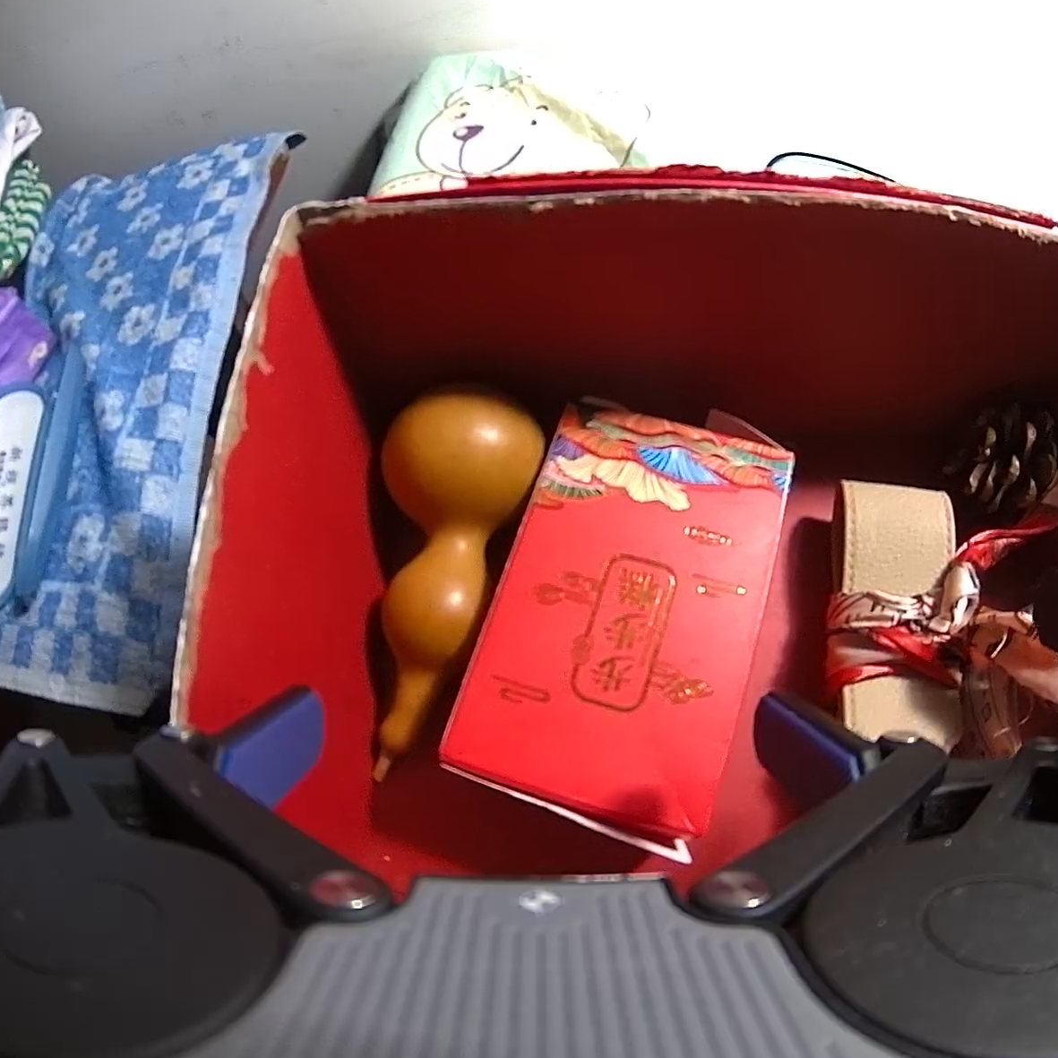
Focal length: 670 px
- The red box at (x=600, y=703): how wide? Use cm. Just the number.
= 7.8
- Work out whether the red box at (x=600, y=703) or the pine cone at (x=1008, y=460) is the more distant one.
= pine cone
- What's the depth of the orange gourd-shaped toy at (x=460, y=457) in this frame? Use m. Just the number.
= 0.210
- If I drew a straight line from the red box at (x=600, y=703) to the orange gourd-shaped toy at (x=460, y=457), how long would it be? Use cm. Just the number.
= 8.8
